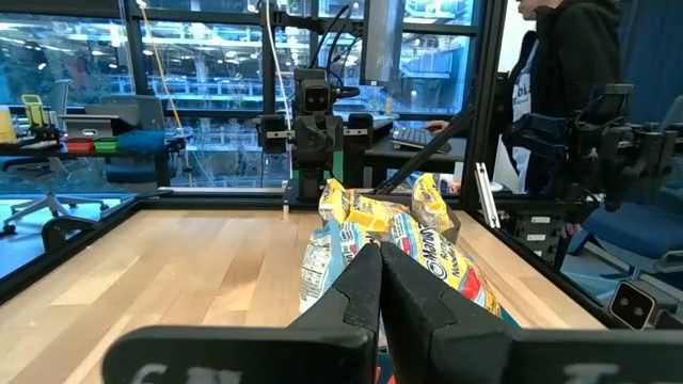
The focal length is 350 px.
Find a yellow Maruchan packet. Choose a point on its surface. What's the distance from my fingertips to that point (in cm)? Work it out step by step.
Where the fingertips would meet: pixel (376, 255), depth ≈ 11.0 cm
Yellow Maruchan packet: pixel (418, 239), depth ≈ 30.7 cm
Forward = object depth − fingertip depth = 30.7 − 11.0 = 19.7 cm
Right of the fingertips ≈ 5.6 cm
Down from the fingertips ≈ 2.0 cm
Total distance = √(forward² + right² + down²) = √(19.7² + 5.6² + 2.0²) = 20.6 cm
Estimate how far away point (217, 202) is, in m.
0.755
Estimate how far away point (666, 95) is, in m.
2.117
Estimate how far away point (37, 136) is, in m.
1.775
